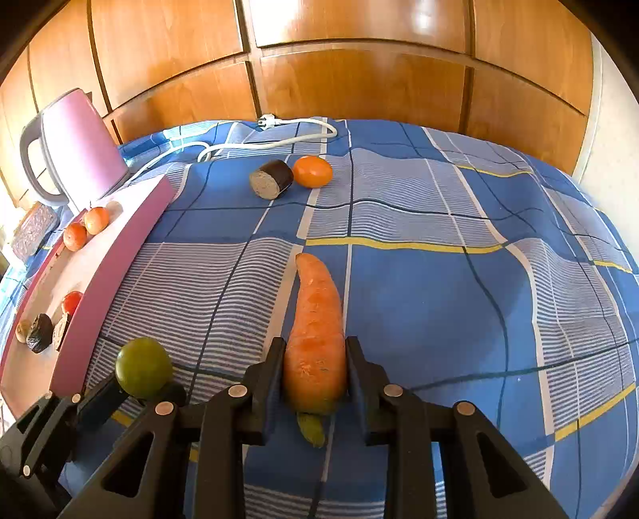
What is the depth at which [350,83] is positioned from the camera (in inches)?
12.75

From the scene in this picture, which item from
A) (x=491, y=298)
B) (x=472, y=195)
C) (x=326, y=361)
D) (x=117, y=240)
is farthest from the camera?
(x=472, y=195)

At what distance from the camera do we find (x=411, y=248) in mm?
171

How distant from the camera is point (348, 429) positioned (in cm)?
9.7

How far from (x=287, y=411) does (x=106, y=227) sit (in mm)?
327

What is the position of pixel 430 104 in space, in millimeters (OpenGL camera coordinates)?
(212, 317, -326)

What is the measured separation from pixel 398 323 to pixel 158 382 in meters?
0.134

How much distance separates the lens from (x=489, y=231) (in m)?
0.177

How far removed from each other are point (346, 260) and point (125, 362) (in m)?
0.149

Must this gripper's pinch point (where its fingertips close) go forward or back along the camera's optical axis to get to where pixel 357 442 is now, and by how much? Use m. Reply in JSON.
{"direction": "back", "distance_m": 0.037}

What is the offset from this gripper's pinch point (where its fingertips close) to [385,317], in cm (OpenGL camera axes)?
(4.0, 1.4, -0.7)

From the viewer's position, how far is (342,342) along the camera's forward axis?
0.364 feet

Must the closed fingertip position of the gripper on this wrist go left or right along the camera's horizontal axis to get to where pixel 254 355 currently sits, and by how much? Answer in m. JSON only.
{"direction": "left", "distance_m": 0.033}

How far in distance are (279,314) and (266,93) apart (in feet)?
1.380

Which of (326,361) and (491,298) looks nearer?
(326,361)

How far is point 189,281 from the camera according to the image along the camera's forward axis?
16.7 cm

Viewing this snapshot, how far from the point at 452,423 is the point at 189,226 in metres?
0.247

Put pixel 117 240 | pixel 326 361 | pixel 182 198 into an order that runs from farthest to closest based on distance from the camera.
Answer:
pixel 182 198, pixel 117 240, pixel 326 361

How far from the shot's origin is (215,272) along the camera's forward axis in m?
0.170

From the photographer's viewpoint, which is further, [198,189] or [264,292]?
[198,189]

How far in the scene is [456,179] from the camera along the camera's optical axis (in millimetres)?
232

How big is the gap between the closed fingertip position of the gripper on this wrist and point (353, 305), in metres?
0.034

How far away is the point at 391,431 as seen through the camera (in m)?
0.065

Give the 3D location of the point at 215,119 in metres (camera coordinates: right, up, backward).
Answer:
(-0.198, 0.319, -0.387)

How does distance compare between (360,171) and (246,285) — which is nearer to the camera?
(246,285)

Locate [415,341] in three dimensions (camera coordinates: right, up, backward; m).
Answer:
(0.056, -0.034, -0.123)

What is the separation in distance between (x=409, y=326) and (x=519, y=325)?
0.231 ft
